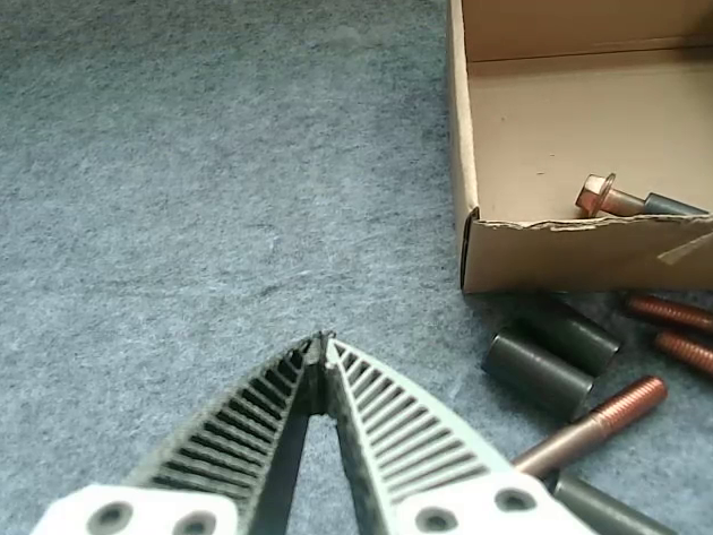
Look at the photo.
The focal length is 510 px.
Question: Along the viewing direction, how far away is the spot at pixel [612, 251] (centimetres)? Answer in JSON.
Answer: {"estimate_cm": 17.3}

Question: Depth estimate for the spot at pixel [57, 131], please. Answer in centimetres. Answer in JSON.
Answer: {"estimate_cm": 30.6}

Question: The spot at pixel [199, 152] and the spot at pixel [595, 325]: which of them is farther from the lens? Answer in JSON.
Answer: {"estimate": "spot at pixel [199, 152]"}

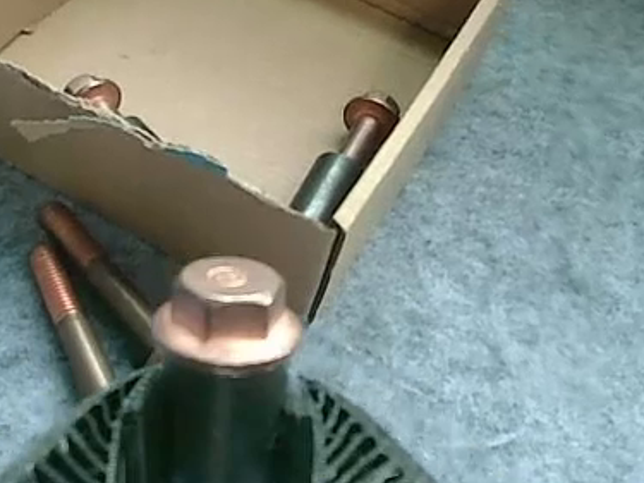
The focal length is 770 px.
Question: Along the viewing direction, how far away is the spot at pixel [500, 239] (centimetres)? Answer in JSON.
Answer: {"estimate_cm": 26.3}

Question: Depth estimate for the spot at pixel [431, 470], please. Answer in centimetres. Answer in JSON.
Answer: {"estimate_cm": 21.1}

Question: The spot at pixel [36, 2] and the spot at pixel [332, 366]: which of them is farther from the lens? Answer in JSON.
Answer: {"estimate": "spot at pixel [36, 2]"}

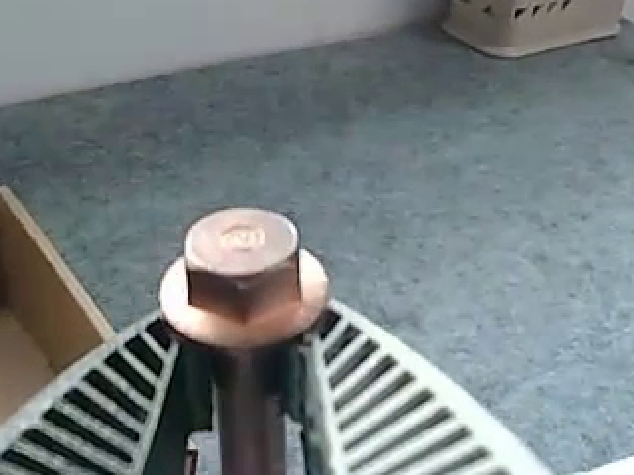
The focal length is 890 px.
Question: Along the viewing direction, how far away is the spot at pixel [480, 48] (centimetres)? Answer in JSON.
Answer: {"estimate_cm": 64.3}

Question: Depth estimate for the spot at pixel [230, 440], please. Answer in centimetres. Answer in JSON.
Answer: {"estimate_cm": 12.7}

Question: The spot at pixel [375, 343] and the spot at pixel [278, 113]: which of them is farther from the lens? Answer in JSON.
Answer: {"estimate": "spot at pixel [278, 113]"}

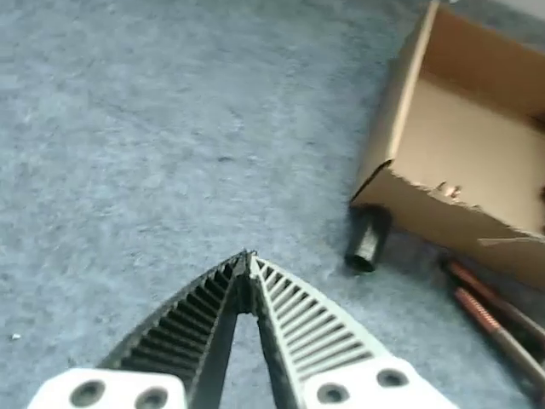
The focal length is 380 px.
Question: Along the viewing direction, how far away is the spot at pixel [37, 242] (centimetres)? Answer in JSON.
Answer: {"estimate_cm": 18.8}

Question: Depth estimate for the spot at pixel [168, 387], please. Answer in centimetres. Answer in JSON.
Answer: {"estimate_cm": 7.3}

Question: The spot at pixel [398, 277] and the spot at pixel [342, 20]: which of them is farther from the lens? Answer in JSON.
Answer: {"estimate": "spot at pixel [342, 20]"}

